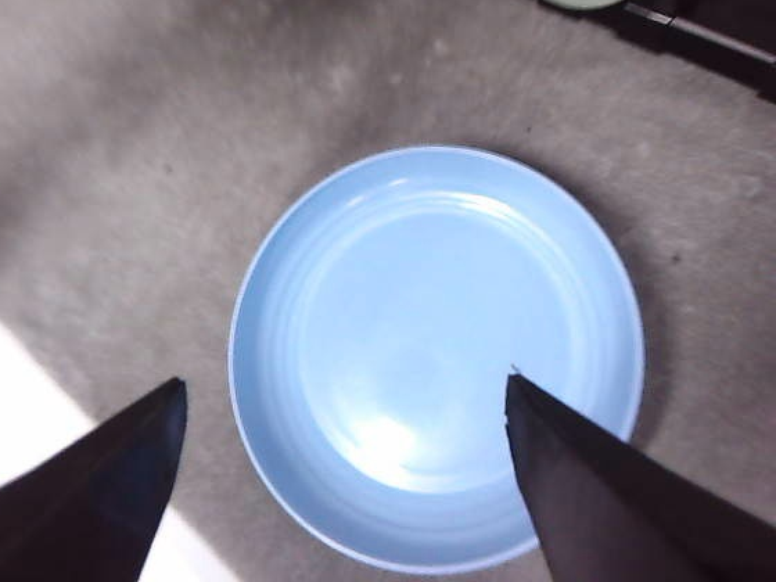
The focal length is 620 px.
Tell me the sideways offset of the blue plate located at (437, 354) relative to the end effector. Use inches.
right: 2 inches
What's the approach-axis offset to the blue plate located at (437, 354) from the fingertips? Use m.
approximately 0.16 meters
